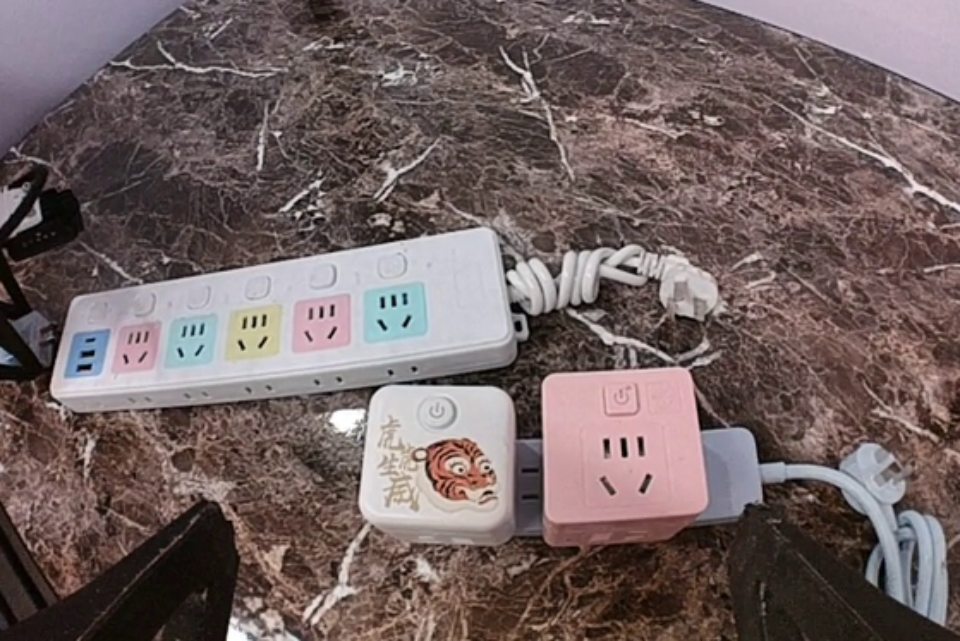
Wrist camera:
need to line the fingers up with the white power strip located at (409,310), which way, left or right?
Left
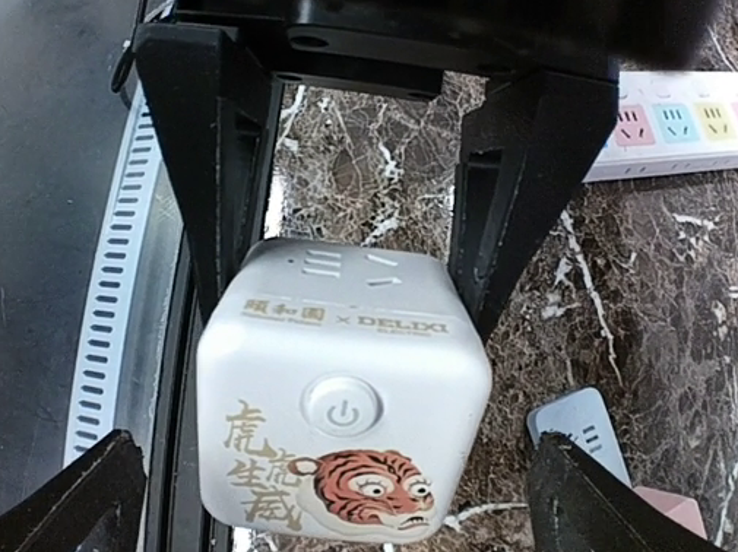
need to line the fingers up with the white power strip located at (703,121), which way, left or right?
Right
